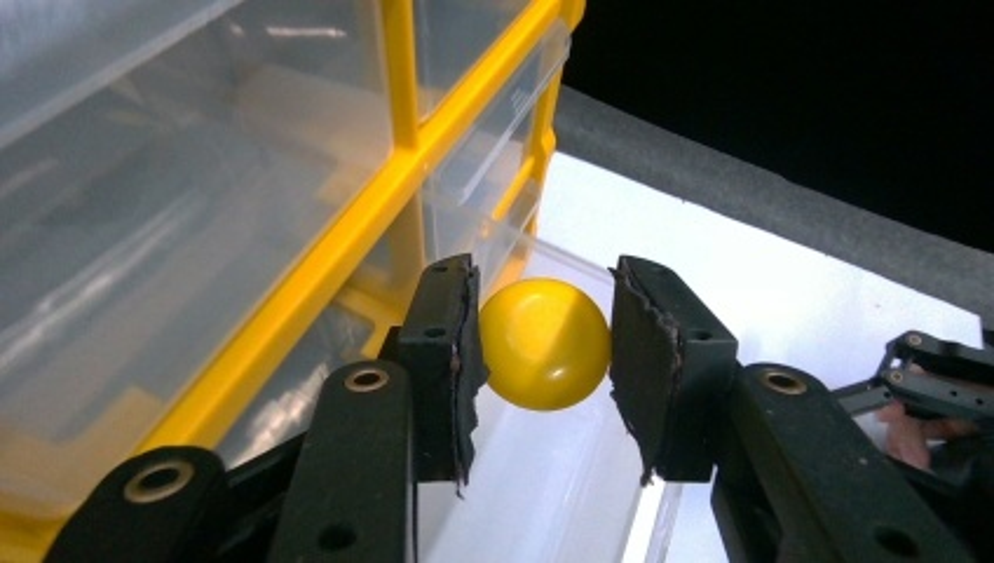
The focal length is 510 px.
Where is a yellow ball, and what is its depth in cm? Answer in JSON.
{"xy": [545, 343], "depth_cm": 8.8}
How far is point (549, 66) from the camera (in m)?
0.218
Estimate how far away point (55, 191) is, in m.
0.067
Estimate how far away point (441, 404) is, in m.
0.074
